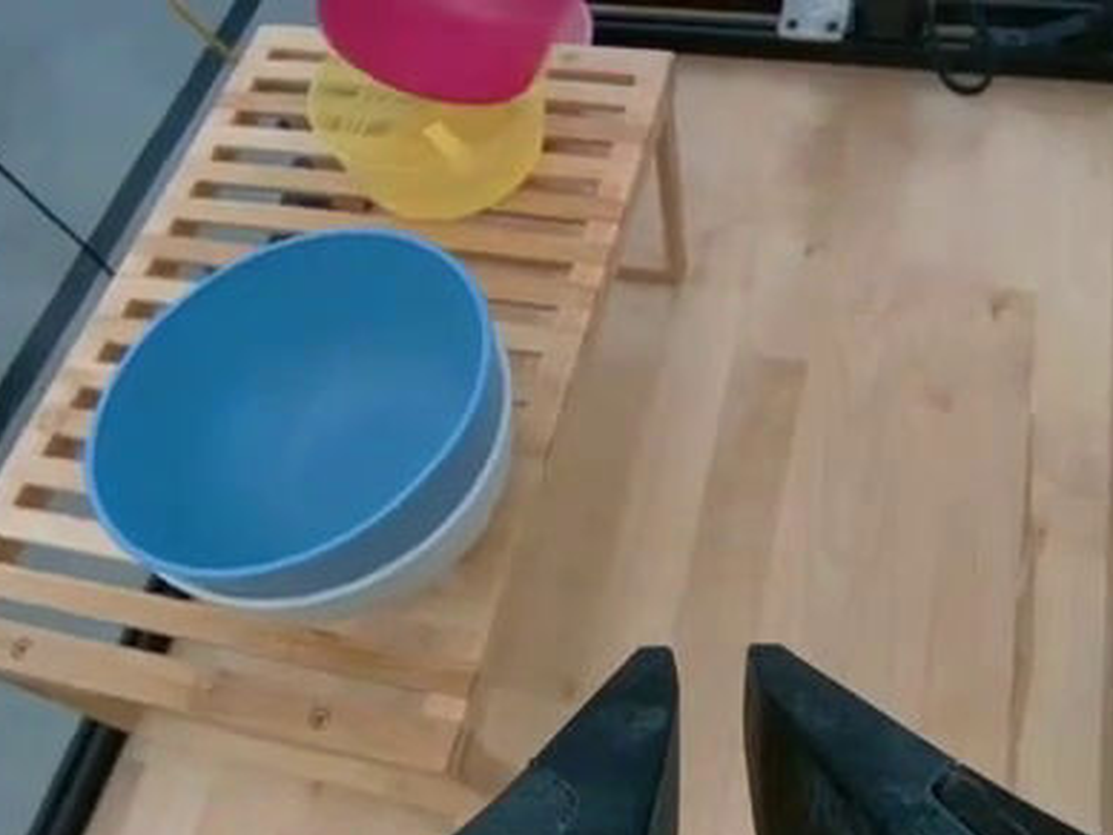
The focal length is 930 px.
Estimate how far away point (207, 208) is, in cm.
49.2
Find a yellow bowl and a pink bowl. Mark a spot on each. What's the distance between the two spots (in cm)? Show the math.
Yellow bowl: at (437, 156), depth ≈ 43.8 cm
Pink bowl: at (457, 53), depth ≈ 40.2 cm
Difference in the image plane ≈ 3.5 cm
Depth difference = 43.8 − 40.2 = 3.6 cm
Total distance = √(difference in the image plane² + depth difference²) = √(3.5² + 3.6²) = 5.0 cm
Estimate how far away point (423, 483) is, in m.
0.296
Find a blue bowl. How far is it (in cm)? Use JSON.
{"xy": [296, 428], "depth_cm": 37.8}
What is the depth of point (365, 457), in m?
0.367
